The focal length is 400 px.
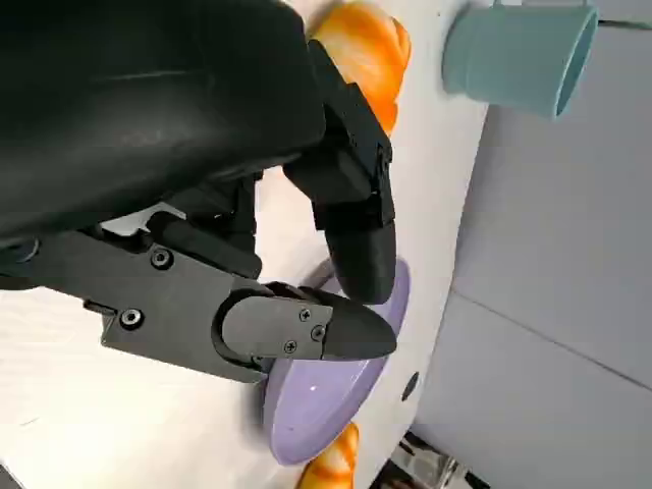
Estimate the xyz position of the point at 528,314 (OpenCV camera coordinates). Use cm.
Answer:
(26.0, 9.0, 52.7)

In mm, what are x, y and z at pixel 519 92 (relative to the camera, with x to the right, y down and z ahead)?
(129, -106, 274)

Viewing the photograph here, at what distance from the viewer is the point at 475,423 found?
2.198ft

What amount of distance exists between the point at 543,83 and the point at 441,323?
448mm

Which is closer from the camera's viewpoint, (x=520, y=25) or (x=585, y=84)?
(x=520, y=25)

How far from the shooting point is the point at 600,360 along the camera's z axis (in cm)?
48.1

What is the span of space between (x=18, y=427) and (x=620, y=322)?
0.537 meters

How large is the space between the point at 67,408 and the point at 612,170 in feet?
1.570

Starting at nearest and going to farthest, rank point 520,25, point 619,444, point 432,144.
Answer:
point 520,25 → point 432,144 → point 619,444

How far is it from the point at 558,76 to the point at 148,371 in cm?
29.4

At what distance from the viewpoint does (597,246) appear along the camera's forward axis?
0.434 m

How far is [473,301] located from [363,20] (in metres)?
0.479

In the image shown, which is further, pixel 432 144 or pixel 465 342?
pixel 465 342

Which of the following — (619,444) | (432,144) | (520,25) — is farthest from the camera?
(619,444)

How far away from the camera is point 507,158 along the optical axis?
1.519ft

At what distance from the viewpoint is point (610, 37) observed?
0.366m

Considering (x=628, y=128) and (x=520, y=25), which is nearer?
(x=520, y=25)

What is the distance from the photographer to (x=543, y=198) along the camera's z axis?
0.452 m

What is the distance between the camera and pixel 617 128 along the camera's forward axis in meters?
0.384

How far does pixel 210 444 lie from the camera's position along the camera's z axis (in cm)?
26.8

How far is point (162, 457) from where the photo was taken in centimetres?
23.3

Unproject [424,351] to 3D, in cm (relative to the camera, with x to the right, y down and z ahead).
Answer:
(14.7, 16.9, 63.6)

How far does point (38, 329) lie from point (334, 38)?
16.9cm
